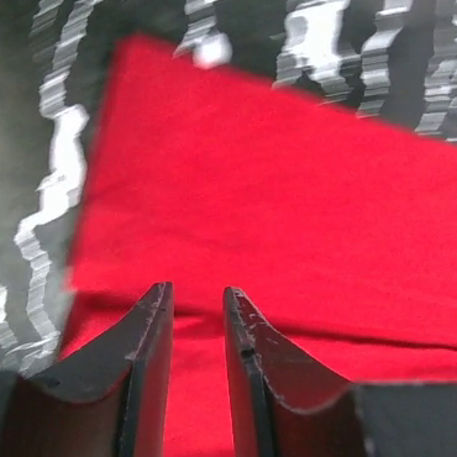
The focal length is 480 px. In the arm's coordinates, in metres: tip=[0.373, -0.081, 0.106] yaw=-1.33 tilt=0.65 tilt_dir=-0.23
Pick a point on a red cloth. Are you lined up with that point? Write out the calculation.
Red cloth: pixel (413, 257)
Spot straight below the gripper: (137, 221)
Error right in the picture ≈ 0.168 m
Error up in the picture ≈ -0.035 m
Picture right, in the arm's axes = (cos(yaw), sin(yaw)) = (cos(-1.33), sin(-1.33)) = (0.238, -0.971)
Picture up, in the arm's axes = (-sin(yaw), cos(yaw)) = (0.971, 0.238)
Move = error right × picture right + error up × picture up = 0.168 × (0.238, -0.971) + (-0.035) × (0.971, 0.238) = (0.006, -0.171) m
New position = tip + move = (0.373, -0.081) + (0.006, -0.171) = (0.379, -0.252) m
Length of the move = √(0.006² + (-0.171)²) = 0.171 m
Lined up (within 0.02 m)? 0.171 ≥ 0.02, so no
